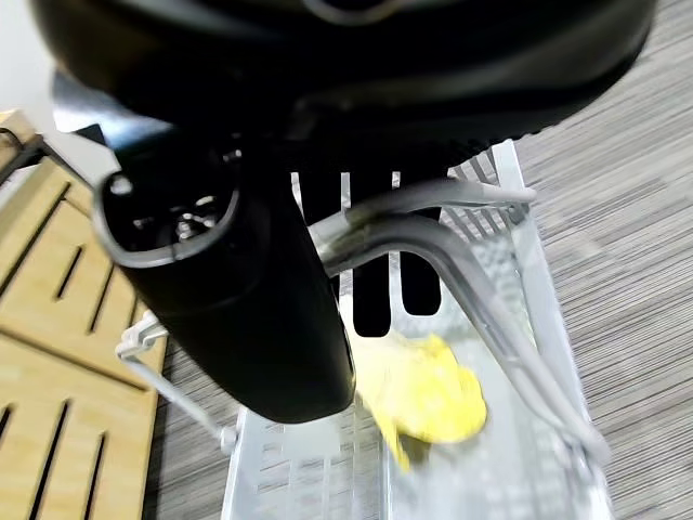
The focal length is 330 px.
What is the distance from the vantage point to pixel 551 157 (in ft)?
2.844

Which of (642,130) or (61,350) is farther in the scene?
(642,130)

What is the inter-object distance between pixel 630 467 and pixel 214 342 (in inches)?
25.10

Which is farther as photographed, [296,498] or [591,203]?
[591,203]

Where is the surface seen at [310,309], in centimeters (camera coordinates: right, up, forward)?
(-0.7, -0.8, 6.8)

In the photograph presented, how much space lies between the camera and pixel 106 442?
647 mm

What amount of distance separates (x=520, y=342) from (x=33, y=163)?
45.67 inches

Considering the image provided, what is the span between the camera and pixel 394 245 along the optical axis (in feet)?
0.298

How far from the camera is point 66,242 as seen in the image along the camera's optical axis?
80.7cm

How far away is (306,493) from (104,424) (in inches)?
22.97

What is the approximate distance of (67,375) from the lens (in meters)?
0.645

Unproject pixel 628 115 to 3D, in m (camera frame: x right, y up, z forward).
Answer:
(0.736, 0.401, 0.844)

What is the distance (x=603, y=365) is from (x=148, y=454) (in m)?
0.911

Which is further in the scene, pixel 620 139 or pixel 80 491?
pixel 620 139

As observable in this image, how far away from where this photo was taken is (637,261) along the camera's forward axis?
2.029 feet

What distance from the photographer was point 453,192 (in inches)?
3.59

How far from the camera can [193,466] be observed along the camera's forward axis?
0.739 metres

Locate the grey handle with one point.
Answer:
(432,233)
